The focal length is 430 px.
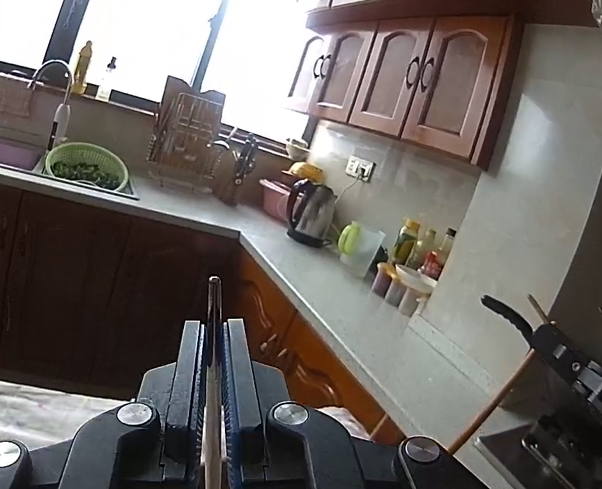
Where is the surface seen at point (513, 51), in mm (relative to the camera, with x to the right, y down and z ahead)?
(592, -487, 957)

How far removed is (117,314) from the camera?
1353mm

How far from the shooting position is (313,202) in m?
1.603

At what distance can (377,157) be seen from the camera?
1.798m

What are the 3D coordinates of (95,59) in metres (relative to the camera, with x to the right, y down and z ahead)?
(-0.840, -0.789, 1.537)

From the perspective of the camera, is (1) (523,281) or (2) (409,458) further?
(1) (523,281)

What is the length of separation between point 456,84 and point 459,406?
0.835 m

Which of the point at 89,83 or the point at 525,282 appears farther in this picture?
the point at 89,83

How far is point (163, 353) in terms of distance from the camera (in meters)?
1.482

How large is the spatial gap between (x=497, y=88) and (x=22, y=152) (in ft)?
5.259

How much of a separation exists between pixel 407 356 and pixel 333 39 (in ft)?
4.342

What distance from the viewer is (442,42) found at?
115.2 centimetres

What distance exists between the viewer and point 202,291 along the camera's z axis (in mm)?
1444

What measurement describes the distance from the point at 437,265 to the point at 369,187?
0.586m

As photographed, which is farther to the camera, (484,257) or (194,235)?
(194,235)

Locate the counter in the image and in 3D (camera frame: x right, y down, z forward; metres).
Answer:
(334, 281), at (0.102, 0.111, 1.294)

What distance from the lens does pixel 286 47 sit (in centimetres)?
202.5

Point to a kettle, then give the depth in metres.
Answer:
(313, 212), 1.610 metres

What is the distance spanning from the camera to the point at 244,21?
1.919 metres

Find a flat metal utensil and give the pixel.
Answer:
(212, 462)
